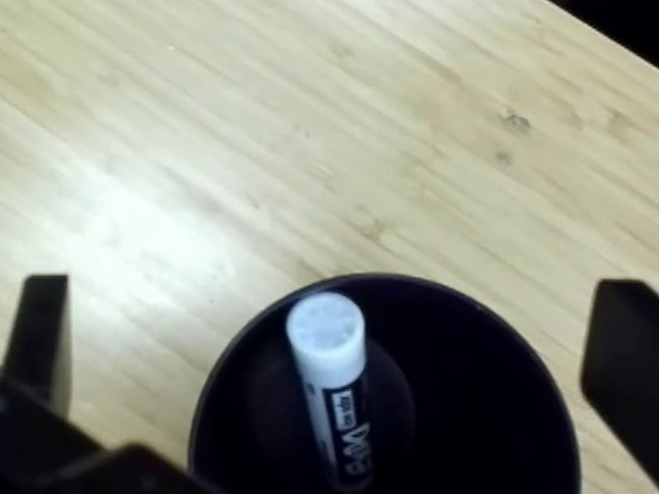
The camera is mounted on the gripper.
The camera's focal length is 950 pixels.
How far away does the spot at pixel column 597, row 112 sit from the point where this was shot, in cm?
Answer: approximately 36.1 cm
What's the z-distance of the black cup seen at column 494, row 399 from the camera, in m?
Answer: approximately 0.254 m
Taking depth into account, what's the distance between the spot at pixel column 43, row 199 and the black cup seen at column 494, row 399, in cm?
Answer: approximately 17.6 cm
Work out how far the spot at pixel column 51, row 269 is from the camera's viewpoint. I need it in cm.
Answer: approximately 33.6 cm
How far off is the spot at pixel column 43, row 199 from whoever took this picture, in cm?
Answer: approximately 33.8 cm
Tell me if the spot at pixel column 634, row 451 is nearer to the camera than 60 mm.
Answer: no
